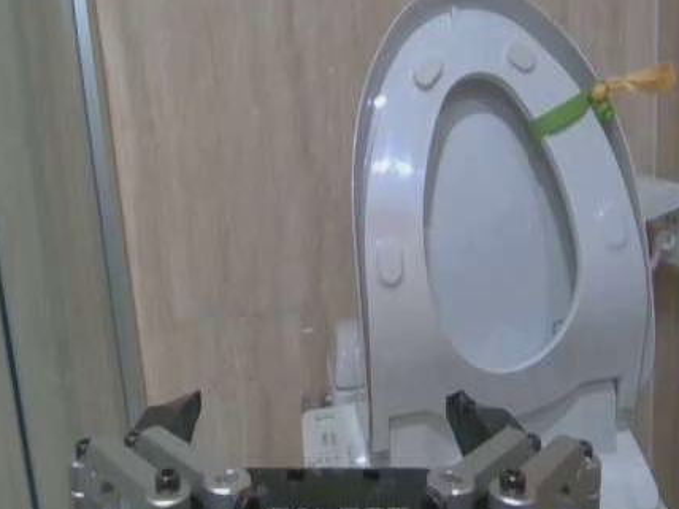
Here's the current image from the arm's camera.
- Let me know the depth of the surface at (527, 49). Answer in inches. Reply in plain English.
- The surface at (527, 49) appears at a camera distance of 27.8in.
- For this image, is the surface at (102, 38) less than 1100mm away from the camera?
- yes
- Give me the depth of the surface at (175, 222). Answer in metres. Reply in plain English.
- The surface at (175, 222) lies at roughly 0.964m from the camera.
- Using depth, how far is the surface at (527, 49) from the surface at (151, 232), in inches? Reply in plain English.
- The actual distance between the surface at (527, 49) and the surface at (151, 232) is close to 27.1in.
